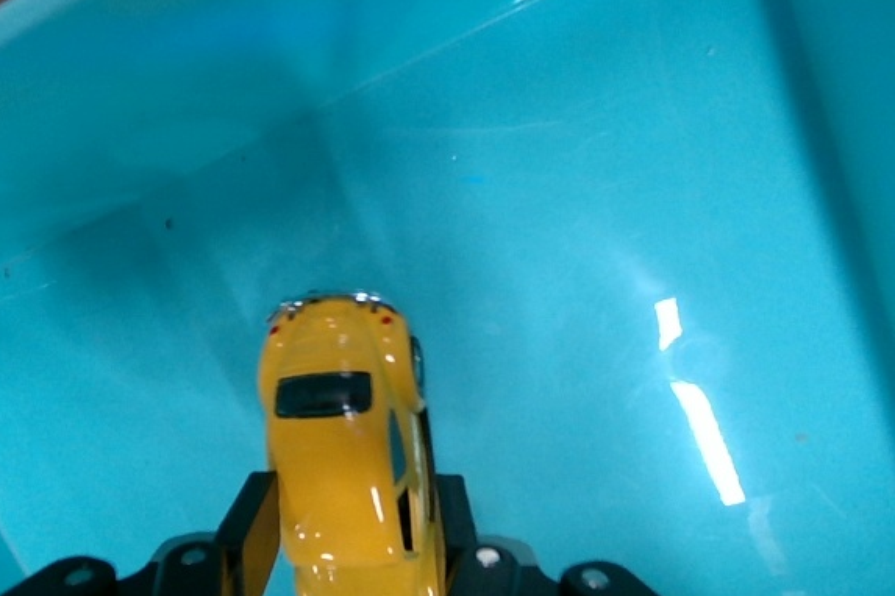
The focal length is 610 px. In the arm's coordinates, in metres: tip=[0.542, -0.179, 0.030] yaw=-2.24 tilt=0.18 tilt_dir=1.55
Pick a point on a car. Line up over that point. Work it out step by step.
Car: at (345, 459)
Where the gripper would land: (359, 509)
Gap right in the image ≈ 0.000 m
Gap up in the image ≈ 0.022 m
Image right, in the arm's axes = (cos(yaw), sin(yaw)) = (cos(-2.24), sin(-2.24)) = (-0.620, -0.784)
Image up, in the arm's axes = (-sin(yaw), cos(yaw)) = (0.784, -0.620)
Move = gap right * image right + gap up * image up = 0.000 * (-0.620, -0.784) + 0.022 * (0.784, -0.620) = (0.017, -0.014) m
Goal = tip + move = (0.542, -0.179) + (0.017, -0.014) = (0.559, -0.193) m
Distance to move = sqrt(0.017^2 + (-0.014)^2) = 0.022 m
Lined up before the move (within 0.02 m)? 0.022 >= 0.02, so no
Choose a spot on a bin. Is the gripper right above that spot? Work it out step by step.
Bin: at (645, 147)
Where the gripper would land: (359, 509)
Gap right in the image ≈ 0.075 m
Gap up in the image ≈ 0.095 m
Image right, in the arm's axes = (cos(yaw), sin(yaw)) = (cos(-2.24), sin(-2.24)) = (-0.620, -0.784)
Image up, in the arm's axes = (-sin(yaw), cos(yaw)) = (0.784, -0.620)
Move = gap right * image right + gap up * image up = 0.075 * (-0.620, -0.784) + 0.095 * (0.784, -0.620) = (0.028, -0.118) m
Goal = tip + move = (0.542, -0.179) + (0.028, -0.118) = (0.570, -0.297) m
Distance to move = sqrt(0.028^2 + (-0.118)^2) = 0.121 m
Lined up (within 0.02 m)? 0.121 >= 0.02, so no
